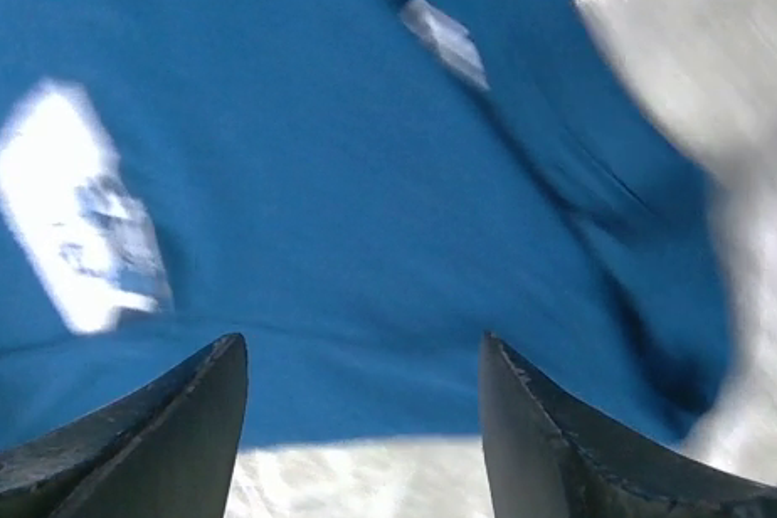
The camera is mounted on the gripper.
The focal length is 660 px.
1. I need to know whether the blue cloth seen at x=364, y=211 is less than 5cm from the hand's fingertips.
no
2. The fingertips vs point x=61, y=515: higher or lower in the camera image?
higher
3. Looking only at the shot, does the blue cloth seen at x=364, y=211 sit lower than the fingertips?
no
